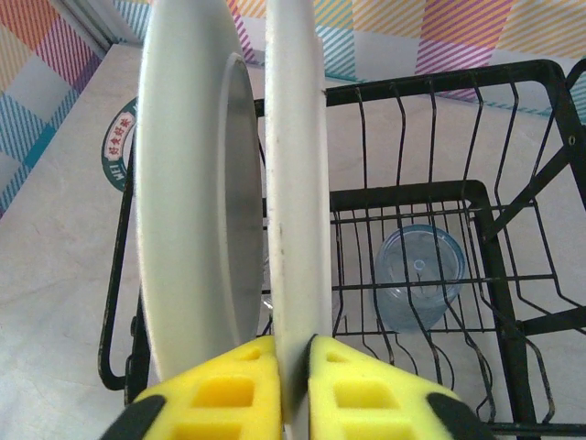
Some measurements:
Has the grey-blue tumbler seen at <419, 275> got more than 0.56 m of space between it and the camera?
Nope.
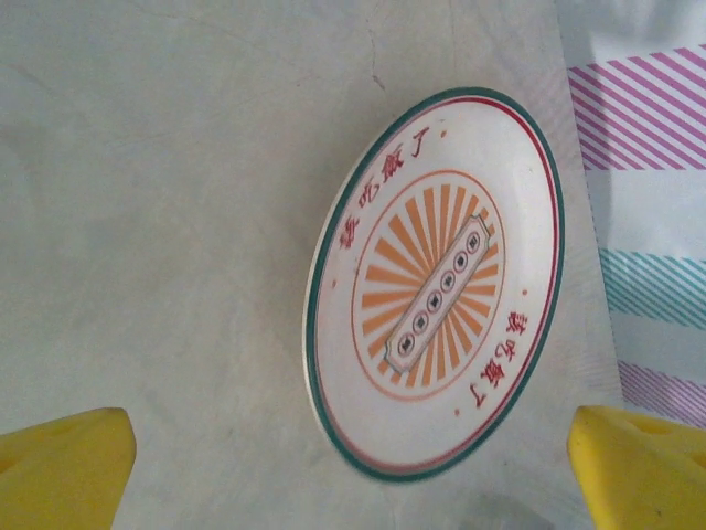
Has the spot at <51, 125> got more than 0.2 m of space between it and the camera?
Nope.
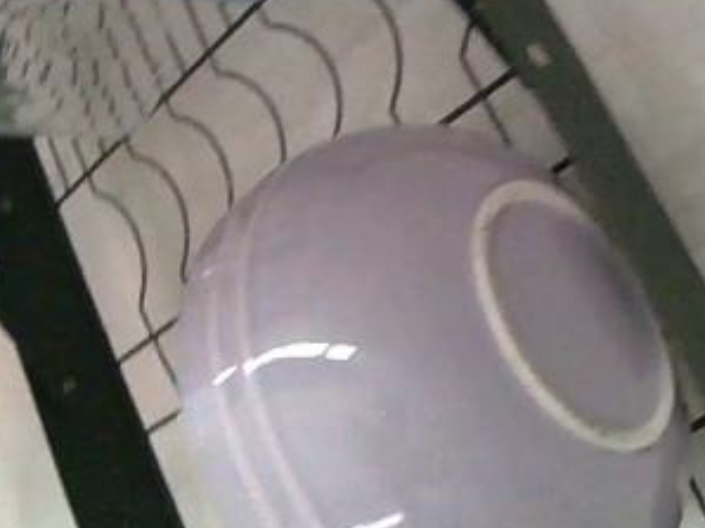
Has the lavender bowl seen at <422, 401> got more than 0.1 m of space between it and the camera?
Yep.
